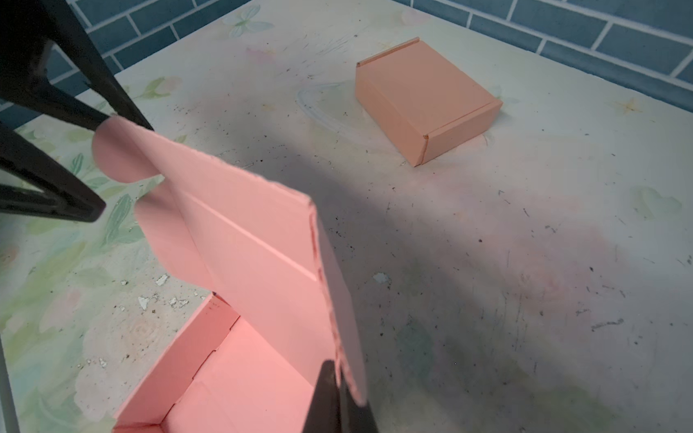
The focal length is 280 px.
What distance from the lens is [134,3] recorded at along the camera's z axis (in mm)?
496

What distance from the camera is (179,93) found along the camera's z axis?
437 mm

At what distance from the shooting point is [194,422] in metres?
0.22

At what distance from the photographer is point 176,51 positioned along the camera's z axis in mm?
502

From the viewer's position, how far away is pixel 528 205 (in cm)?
30.2

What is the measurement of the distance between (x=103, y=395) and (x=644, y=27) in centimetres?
69.7

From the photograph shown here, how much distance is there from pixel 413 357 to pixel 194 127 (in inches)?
15.56

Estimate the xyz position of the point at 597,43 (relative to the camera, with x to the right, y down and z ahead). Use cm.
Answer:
(34.7, -22.5, 39.9)

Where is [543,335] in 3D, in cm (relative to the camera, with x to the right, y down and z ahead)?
(16.5, 9.3, 24.0)

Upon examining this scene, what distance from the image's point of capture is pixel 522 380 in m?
0.23

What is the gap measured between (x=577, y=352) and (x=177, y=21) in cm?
79.2

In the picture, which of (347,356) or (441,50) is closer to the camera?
(347,356)

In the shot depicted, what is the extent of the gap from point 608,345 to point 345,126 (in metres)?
0.33

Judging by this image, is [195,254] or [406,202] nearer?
[195,254]

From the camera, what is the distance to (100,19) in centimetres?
47.4

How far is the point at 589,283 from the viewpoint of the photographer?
0.851 ft

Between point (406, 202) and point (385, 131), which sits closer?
point (406, 202)

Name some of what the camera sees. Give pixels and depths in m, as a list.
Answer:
- closed tan box (425, 100): 0.328 m
